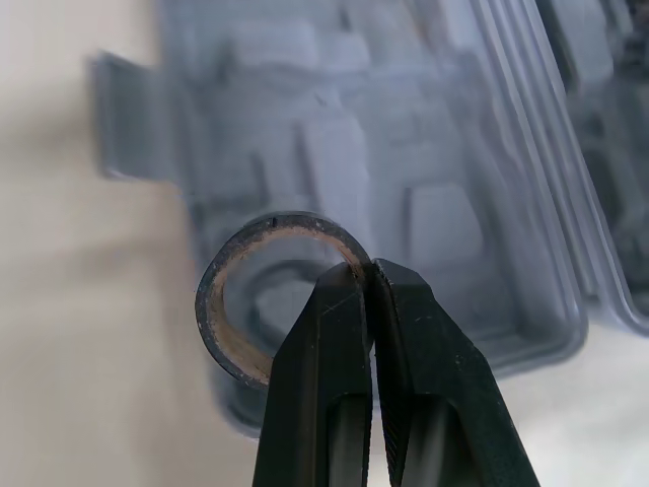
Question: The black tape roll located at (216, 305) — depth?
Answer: roughly 0.097 meters

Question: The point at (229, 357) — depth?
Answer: roughly 0.098 meters

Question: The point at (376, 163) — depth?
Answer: roughly 0.144 meters

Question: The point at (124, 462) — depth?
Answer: roughly 0.117 meters

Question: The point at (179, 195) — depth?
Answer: roughly 0.138 meters

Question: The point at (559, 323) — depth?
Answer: roughly 0.134 meters

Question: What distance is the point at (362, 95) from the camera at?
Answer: roughly 0.149 meters

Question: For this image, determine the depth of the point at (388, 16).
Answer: roughly 0.157 meters

